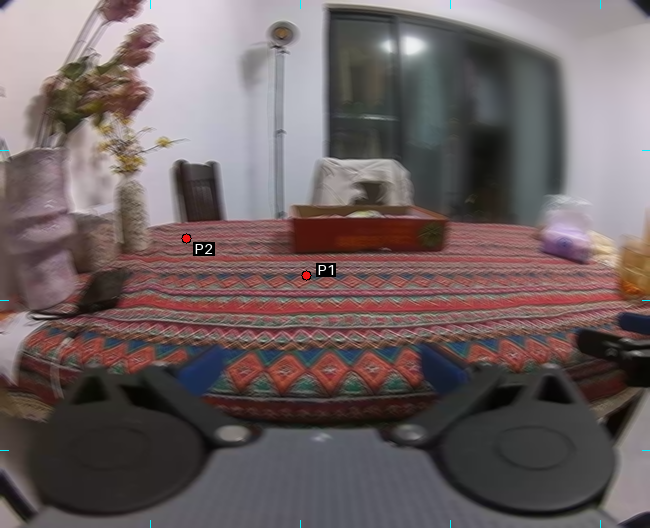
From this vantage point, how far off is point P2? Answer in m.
0.733 metres
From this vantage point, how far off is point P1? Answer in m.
0.463 metres
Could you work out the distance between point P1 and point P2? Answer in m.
0.435 metres
